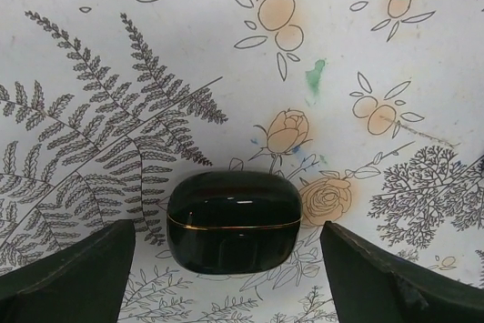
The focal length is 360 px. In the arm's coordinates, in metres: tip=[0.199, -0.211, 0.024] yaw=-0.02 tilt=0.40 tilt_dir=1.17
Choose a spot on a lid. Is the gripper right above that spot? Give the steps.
Lid: pixel (218, 198)
Spot straight below the gripper: (227, 229)
Error right in the picture ≈ -0.004 m
Error up in the picture ≈ 0.021 m
Picture right, in the arm's axes = (cos(yaw), sin(yaw)) = (cos(-0.02), sin(-0.02)) = (1.000, -0.020)
Picture up, in the arm's axes = (-sin(yaw), cos(yaw)) = (0.020, 1.000)
Move = error right × picture right + error up × picture up = -0.004 × (1.000, -0.020) + 0.021 × (0.020, 1.000) = (-0.004, 0.021) m
Target = tip + move = (0.199, -0.211) + (-0.004, 0.021) = (0.195, -0.190) m
Distance to move = √((-0.004)² + 0.021²) = 0.021 m
Lined up (within 0.02 m)? 0.021 ≥ 0.02, so no
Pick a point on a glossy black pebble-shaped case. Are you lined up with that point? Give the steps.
Glossy black pebble-shaped case: pixel (233, 219)
Spot straight below the gripper: (227, 229)
Error right in the picture ≈ 0.001 m
Error up in the picture ≈ 0.013 m
Picture right, in the arm's axes = (cos(yaw), sin(yaw)) = (cos(-0.02), sin(-0.02)) = (1.000, -0.020)
Picture up, in the arm's axes = (-sin(yaw), cos(yaw)) = (0.020, 1.000)
Move = error right × picture right + error up × picture up = 0.001 × (1.000, -0.020) + 0.013 × (0.020, 1.000) = (0.001, 0.013) m
Target = tip + move = (0.199, -0.211) + (0.001, 0.013) = (0.200, -0.198) m
Distance to move = √(0.001² + 0.013²) = 0.013 m
Lined up (within 0.02 m)? 0.013 < 0.02, so yes
